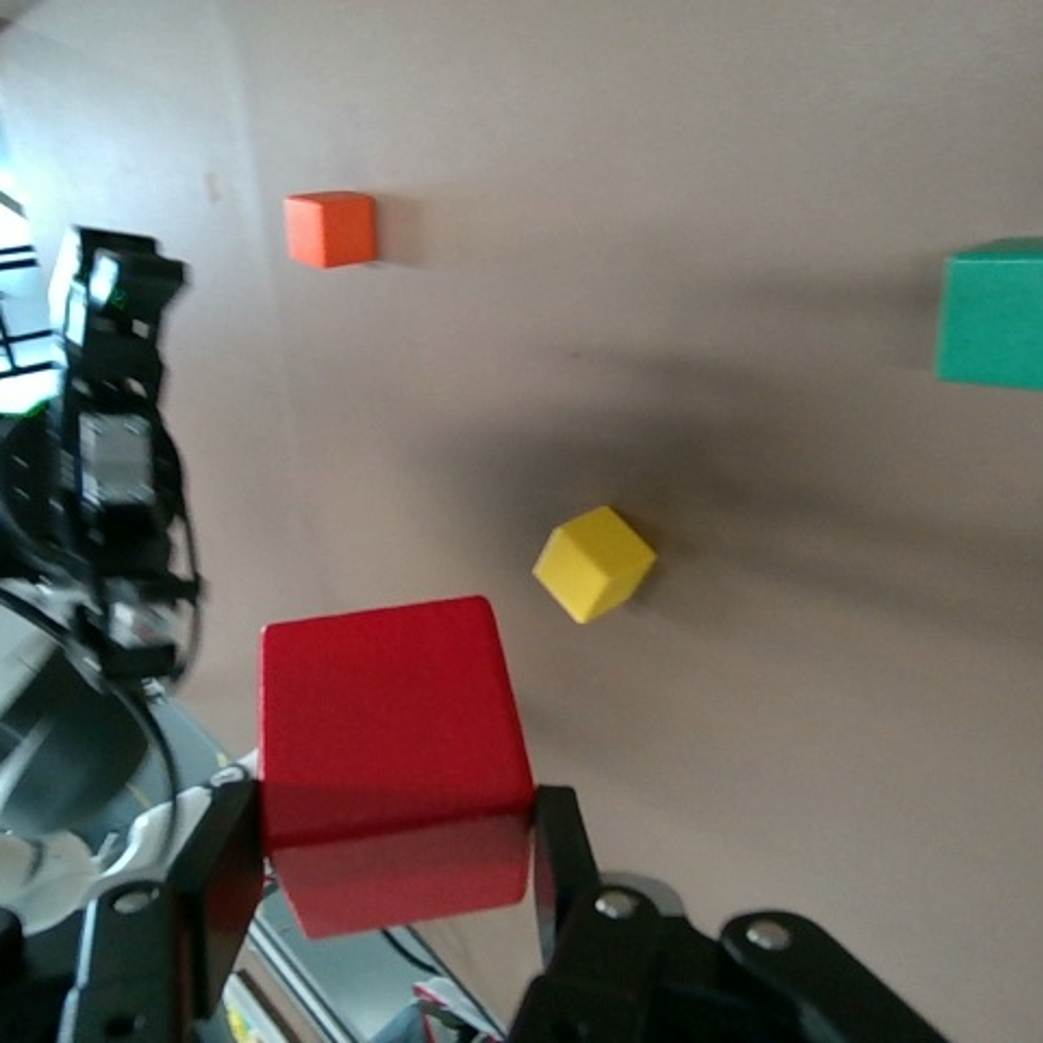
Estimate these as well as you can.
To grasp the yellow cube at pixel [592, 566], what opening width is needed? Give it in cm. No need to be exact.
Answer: Close to 7 centimeters.
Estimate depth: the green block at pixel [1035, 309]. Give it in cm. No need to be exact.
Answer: Somewhere near 30 centimeters.
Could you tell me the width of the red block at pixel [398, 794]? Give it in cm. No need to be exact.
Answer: That'd be about 5 centimeters.
